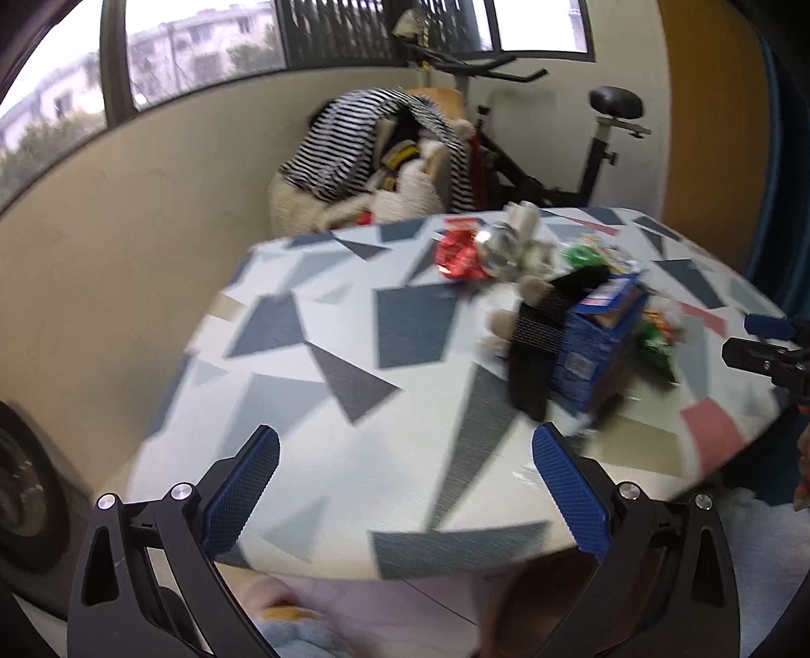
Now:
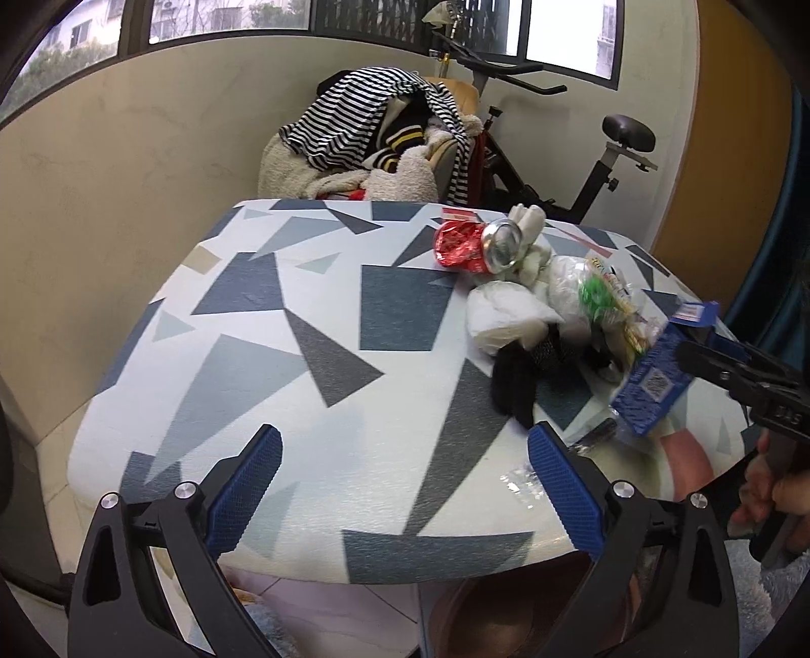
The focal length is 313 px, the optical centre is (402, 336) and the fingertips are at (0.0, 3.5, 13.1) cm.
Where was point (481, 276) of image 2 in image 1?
[483, 281]
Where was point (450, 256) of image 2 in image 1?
[452, 267]
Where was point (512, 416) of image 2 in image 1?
[524, 412]
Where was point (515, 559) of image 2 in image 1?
[532, 547]
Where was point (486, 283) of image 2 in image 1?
[489, 287]
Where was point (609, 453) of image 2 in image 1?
[626, 434]
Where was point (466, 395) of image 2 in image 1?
[477, 397]
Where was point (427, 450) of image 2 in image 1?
[442, 454]
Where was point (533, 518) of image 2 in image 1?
[547, 508]
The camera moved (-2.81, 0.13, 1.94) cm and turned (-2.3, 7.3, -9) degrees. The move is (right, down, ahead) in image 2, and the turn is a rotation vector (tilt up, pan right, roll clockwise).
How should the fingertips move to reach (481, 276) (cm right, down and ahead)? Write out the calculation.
Same point in image 1: (483, 281)
Lens distortion: small
Without the rotation = (483, 281) rotated by (2.3, -7.3, 9) degrees = (451, 280)
Shift in x = 451 - 481 = -30 px
Pixels from centre = 451 - 402 = 49 px
Depth = (focal length * move right - pixels from centre * move ahead) / shift = (313 * (-2.81) - 49 * 1.94) / (-30) = (-879.53 - 95.06) / (-30) = -974.59 / (-30) = 32.5 cm
Right of the camera ≈ 8.4 cm
Down from the camera ≈ -6.5 cm
From the fingertips = (right, down, depth) - fingertips = (8.4, -6.5, 32.5) - (0.0, 3.5, 13.1) = (8.4, -10.0, 19.4) cm
Between the fingers? no
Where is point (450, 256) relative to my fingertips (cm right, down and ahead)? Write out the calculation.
Same point in image 1: (452, 267)
Lens distortion: small
Without the rotation = (452, 267) rotated by (2.3, -7.3, 9) degrees = (423, 260)
Shift in x = 423 - 450 = -27 px
Pixels from centre = 423 - 402 = 21 px
Depth = (focal length * move right - pixels from centre * move ahead) / shift = (313 * (-2.81) - 21 * 1.94) / (-27) = (-879.53 - 40.74) / (-27) = -920.27 / (-27) = 34.1 cm
Right of the camera ≈ 5.4 cm
Down from the camera ≈ -9.0 cm
From the fingertips = (right, down, depth) - fingertips = (5.4, -9.0, 34.1) - (0.0, 3.5, 13.1) = (5.4, -12.5, 21.0) cm
Between the fingers? no
